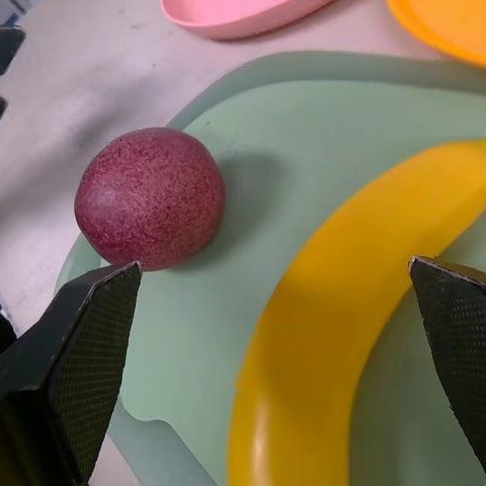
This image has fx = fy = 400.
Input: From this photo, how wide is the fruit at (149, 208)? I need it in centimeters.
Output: 6 centimeters
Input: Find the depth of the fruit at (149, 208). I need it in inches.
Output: 6 inches
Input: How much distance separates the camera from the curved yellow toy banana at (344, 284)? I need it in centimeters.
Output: 12 centimeters
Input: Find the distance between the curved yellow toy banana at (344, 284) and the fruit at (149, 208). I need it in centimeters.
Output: 8 centimeters
